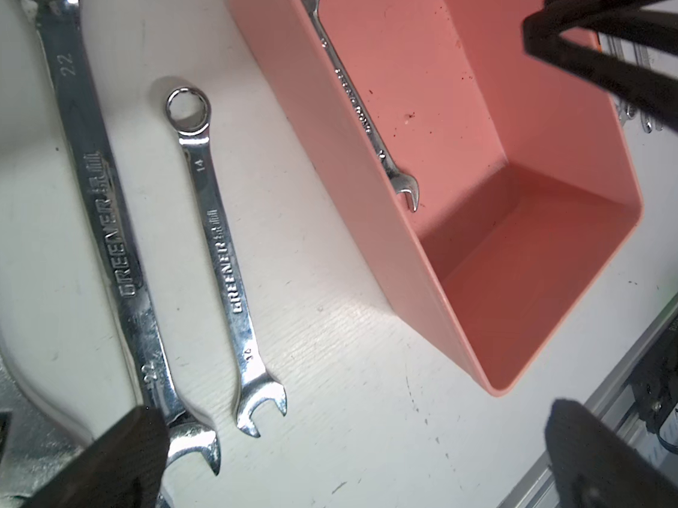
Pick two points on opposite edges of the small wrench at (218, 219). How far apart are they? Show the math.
True size ≈ 16.0 cm
Edges: (188, 85), (260, 404)
Size in the image = √((260 − 188)² + (404 − 85)²) = 327 px
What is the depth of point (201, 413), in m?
0.210
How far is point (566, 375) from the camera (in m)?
0.351
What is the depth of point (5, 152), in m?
0.168
